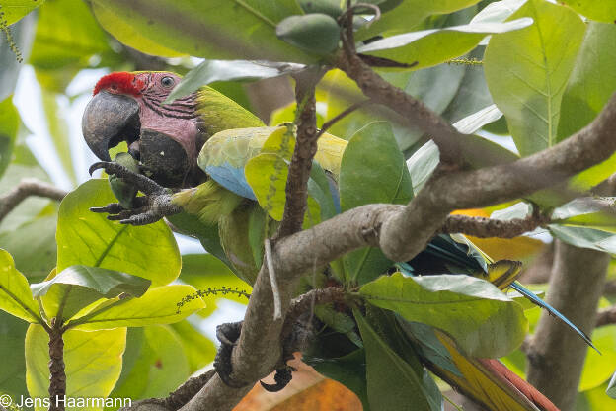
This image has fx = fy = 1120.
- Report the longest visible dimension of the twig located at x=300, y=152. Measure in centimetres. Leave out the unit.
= 16.9
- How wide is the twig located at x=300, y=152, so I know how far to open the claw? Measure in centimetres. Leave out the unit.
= 2.0
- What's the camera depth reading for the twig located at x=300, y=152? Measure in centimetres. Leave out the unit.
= 113.1
